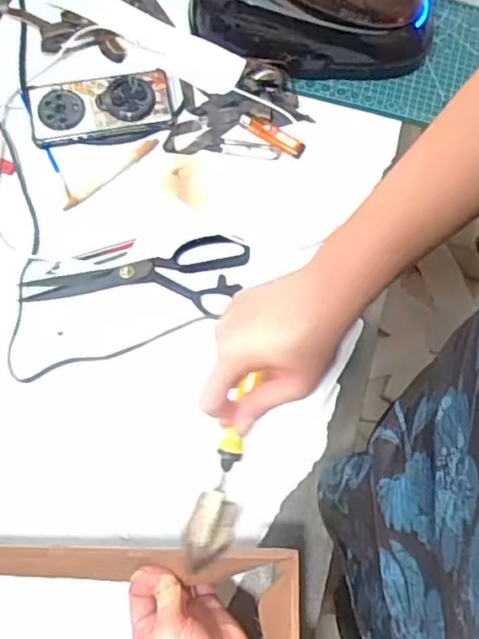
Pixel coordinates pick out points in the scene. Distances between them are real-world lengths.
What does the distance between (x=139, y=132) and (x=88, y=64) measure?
0.453ft

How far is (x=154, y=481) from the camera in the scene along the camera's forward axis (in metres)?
0.60

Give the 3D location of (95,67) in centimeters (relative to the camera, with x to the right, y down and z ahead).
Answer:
(-18.7, -32.8, 78.0)

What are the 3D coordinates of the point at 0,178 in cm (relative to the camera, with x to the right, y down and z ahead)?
(-28.7, -17.0, 72.5)

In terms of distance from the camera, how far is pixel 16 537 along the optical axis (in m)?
0.58

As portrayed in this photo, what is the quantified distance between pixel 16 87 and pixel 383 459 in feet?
2.15

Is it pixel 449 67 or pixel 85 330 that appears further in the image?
pixel 449 67

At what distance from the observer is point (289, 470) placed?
607 millimetres

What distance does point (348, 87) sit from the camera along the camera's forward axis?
2.568 ft

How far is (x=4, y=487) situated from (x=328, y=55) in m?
0.64

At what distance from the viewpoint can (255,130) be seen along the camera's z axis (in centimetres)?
75.1

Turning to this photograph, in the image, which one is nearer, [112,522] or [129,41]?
[112,522]

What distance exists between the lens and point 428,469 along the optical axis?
0.34 metres

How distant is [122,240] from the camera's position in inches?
26.98

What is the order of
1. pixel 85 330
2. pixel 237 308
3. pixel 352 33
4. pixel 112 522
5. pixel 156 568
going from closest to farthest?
pixel 237 308 < pixel 156 568 < pixel 112 522 < pixel 85 330 < pixel 352 33

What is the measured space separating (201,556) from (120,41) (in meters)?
0.67

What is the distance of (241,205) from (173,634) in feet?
1.48

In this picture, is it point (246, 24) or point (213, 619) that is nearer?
point (213, 619)

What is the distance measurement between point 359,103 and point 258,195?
19.9cm

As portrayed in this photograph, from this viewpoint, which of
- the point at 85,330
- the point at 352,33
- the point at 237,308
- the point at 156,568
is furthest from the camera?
the point at 352,33

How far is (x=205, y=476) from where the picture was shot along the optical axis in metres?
0.60

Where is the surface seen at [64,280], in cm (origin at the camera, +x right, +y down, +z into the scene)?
(-19.4, -4.3, 67.1)

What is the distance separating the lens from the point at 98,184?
718 millimetres
